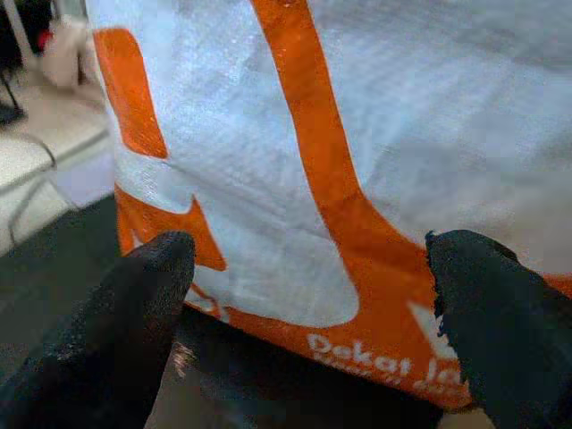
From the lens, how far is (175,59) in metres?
0.14

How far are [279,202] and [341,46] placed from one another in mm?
65

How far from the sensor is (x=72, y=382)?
0.05 metres

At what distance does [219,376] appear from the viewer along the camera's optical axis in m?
0.24

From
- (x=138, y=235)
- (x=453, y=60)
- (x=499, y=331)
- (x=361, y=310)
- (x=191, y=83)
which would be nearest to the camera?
(x=499, y=331)

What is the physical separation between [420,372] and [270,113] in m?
0.16

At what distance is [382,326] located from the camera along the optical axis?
0.18 meters

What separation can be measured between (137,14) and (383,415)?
265 mm

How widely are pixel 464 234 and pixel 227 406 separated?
194 millimetres

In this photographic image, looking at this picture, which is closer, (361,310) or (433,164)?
(433,164)

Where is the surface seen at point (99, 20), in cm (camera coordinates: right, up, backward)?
(-8.3, 8.5, -15.9)

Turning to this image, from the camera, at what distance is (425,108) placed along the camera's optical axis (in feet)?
0.34

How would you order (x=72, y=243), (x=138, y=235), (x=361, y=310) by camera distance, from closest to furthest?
1. (x=361, y=310)
2. (x=138, y=235)
3. (x=72, y=243)

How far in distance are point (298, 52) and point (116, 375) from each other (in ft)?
0.33

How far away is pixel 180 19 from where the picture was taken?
13.4 cm

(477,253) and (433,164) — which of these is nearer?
(477,253)

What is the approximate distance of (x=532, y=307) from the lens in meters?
0.07

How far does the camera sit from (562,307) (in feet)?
0.21

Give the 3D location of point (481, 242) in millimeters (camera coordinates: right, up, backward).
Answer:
(49, -8, -90)

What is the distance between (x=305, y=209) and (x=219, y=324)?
6.11 inches

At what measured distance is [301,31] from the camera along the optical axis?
4.37 inches

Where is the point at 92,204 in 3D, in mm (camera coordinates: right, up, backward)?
(-177, 6, -329)

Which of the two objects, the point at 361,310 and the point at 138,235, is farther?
the point at 138,235
